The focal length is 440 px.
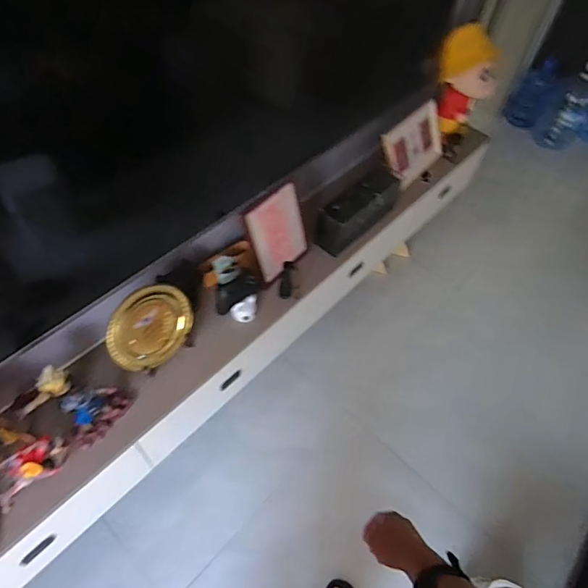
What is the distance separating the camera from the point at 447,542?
1.44 m

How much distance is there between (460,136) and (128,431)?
1615mm

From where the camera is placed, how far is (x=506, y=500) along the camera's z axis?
1.43 meters

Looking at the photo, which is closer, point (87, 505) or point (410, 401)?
point (87, 505)

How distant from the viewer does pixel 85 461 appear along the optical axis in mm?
1056

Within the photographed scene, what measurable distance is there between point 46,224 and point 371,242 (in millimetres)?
1496

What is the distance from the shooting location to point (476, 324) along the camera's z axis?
1.76 m

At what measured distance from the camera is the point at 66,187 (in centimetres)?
202.2

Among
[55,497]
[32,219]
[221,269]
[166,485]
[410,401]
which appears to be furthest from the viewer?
[32,219]

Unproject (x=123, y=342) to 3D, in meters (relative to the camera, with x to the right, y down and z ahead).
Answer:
(-0.405, 0.114, 1.056)

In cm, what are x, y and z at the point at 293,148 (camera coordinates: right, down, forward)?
(-0.2, -64.5, 197.4)

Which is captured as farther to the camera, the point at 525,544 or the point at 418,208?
the point at 418,208

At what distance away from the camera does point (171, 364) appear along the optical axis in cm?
119.7

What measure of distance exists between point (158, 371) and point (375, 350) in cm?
88.0

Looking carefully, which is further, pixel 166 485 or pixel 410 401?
pixel 410 401

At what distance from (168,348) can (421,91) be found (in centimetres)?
119.7

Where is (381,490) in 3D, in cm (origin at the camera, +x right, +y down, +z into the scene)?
(31.0, 69.7, 157.7)

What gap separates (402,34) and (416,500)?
160.9 centimetres

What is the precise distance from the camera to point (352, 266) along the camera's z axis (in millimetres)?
1541

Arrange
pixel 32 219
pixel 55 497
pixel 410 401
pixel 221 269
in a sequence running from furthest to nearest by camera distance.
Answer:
pixel 32 219 > pixel 410 401 > pixel 221 269 > pixel 55 497

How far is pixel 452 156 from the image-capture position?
1.76m

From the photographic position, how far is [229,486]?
1508 mm

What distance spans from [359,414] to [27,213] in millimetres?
1687
